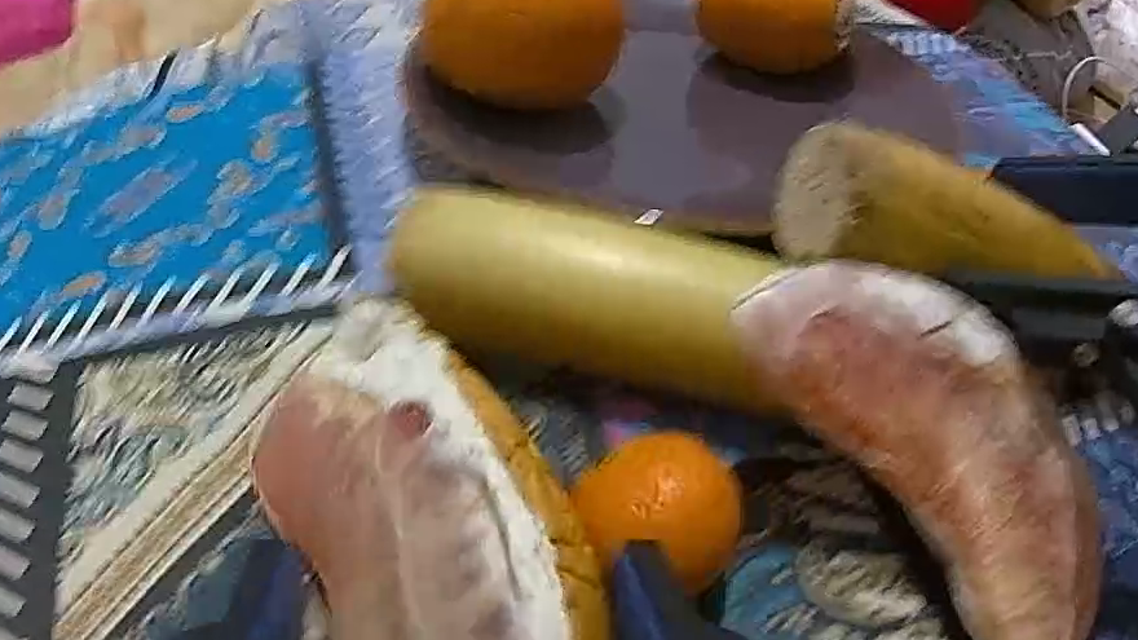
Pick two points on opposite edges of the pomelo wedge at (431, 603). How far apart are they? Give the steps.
Physical size ≈ 4.0 cm
Endpoints: (328, 638), (591, 549)
Size in pixels = √((591 - 328)² + (638 - 549)²) = 278 px
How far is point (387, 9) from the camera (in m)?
0.43
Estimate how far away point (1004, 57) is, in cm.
58.5
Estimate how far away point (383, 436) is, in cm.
12.0
